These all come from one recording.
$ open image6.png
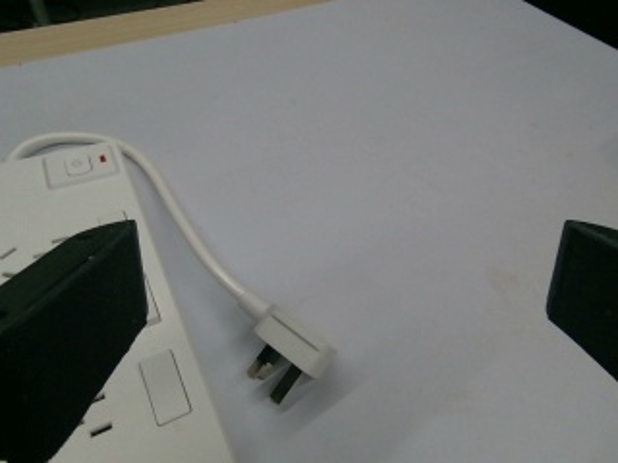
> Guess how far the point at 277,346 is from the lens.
18.5 cm
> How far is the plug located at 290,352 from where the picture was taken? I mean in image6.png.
18.3 cm
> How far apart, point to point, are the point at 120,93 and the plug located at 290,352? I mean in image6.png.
25.9 cm
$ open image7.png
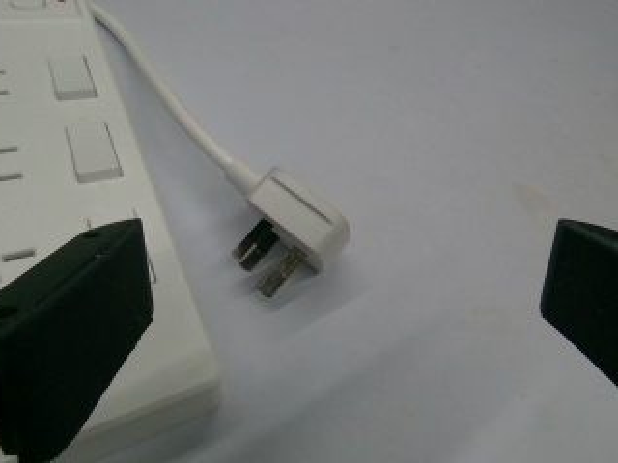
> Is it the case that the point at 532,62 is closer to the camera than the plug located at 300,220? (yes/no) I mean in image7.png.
no
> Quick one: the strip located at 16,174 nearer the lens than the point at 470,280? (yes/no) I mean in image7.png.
yes
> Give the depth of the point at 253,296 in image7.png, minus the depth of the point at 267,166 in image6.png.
-14.3 cm
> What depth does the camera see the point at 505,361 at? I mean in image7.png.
16.1 cm
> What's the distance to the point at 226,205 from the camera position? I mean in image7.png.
17.8 cm
